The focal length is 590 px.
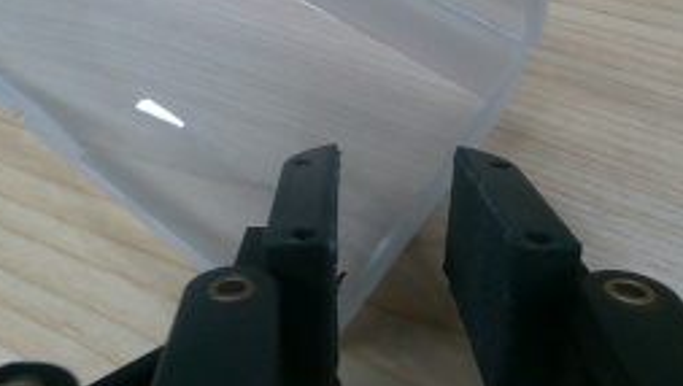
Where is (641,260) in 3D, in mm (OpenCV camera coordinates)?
(59, 13, 115)

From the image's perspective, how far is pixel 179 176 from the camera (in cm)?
13.0

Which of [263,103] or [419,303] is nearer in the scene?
[419,303]

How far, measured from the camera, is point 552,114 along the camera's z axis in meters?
0.13

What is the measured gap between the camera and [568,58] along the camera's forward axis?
0.445ft

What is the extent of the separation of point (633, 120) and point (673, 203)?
0.80 inches

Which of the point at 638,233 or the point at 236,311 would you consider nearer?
the point at 236,311

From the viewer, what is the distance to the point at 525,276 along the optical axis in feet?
0.24

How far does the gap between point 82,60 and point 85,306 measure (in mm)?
63

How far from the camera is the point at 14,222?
12.8cm

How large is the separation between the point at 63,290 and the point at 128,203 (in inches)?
0.86

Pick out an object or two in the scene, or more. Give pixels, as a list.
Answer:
- clear box [211,52]

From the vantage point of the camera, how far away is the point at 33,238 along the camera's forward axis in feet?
0.41

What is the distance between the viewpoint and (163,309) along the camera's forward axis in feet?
0.39

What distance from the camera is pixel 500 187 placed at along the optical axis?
3.33 inches

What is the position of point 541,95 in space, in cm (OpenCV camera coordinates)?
(4.5, -2.2, 13.2)

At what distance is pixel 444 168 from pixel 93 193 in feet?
0.25
